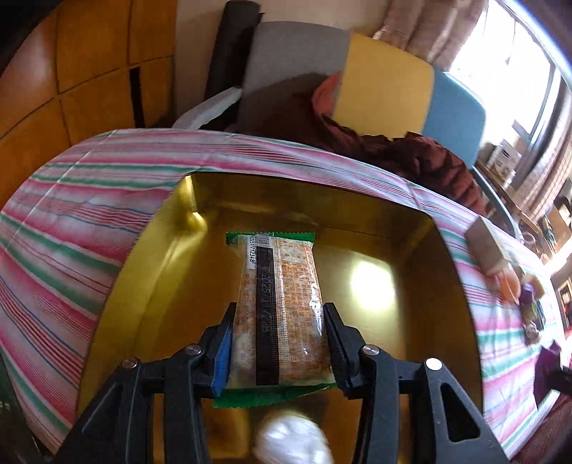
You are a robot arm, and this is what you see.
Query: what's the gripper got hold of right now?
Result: it's holding a clear packet with pinkish-orange contents, green edges and a dark strip.
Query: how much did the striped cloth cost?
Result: can't tell from the photo
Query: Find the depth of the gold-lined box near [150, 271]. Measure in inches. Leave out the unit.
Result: 6.3
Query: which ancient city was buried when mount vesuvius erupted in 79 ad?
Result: pompeii was buried by that eruption.
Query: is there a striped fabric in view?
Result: yes, there's a fabric with colourful stripes.
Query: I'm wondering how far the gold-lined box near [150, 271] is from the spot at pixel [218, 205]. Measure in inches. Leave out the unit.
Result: 4.2
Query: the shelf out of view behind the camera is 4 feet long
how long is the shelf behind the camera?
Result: 4 feet
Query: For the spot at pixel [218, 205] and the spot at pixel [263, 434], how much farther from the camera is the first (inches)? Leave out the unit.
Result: 5.6
